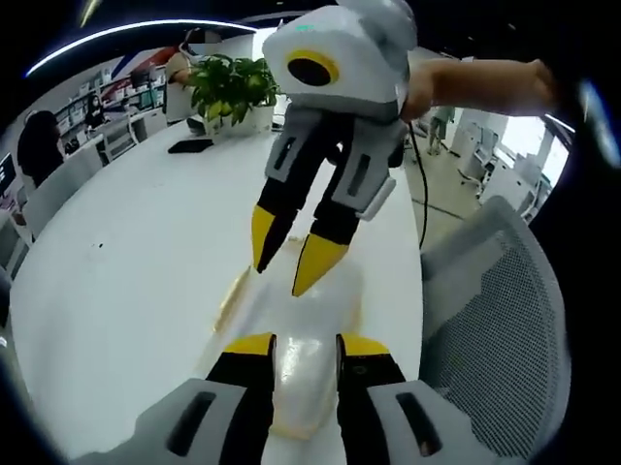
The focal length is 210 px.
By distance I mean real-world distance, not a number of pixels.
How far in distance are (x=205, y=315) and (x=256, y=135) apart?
0.617 m

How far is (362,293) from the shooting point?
0.257 meters

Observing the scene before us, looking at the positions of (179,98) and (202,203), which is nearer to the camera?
(202,203)

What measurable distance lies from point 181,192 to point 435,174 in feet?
10.493

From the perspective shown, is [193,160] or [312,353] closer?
[312,353]

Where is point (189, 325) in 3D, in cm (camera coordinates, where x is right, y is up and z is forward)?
(-14.2, -10.3, 20.3)

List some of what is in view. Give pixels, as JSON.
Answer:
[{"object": "white desk", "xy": [127, 261]}]

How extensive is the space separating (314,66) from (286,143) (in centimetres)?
6.9

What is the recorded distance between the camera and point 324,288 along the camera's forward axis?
259 mm

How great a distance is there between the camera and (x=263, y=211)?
0.143m

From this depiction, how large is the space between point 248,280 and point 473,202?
3.092 metres

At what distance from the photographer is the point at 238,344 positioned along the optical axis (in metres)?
0.087

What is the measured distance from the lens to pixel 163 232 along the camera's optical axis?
302mm

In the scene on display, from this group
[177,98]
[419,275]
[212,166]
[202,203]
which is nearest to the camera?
[419,275]

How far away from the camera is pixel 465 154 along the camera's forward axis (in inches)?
101.85

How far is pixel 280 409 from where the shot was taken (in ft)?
0.501

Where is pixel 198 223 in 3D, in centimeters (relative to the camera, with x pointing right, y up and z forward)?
(-19.0, 2.9, 32.2)

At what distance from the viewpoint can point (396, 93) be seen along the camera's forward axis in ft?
0.243
